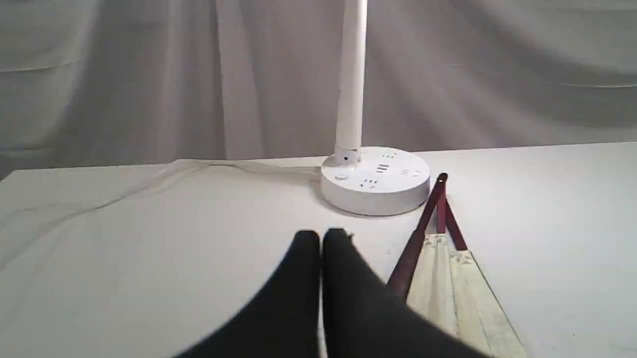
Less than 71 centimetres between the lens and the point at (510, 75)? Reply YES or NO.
NO
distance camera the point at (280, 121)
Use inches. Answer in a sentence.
From where the picture was taken, the point at (280, 121) is about 55.6 inches away.
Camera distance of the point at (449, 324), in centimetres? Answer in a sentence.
The depth of the point at (449, 324) is 39.4 centimetres.
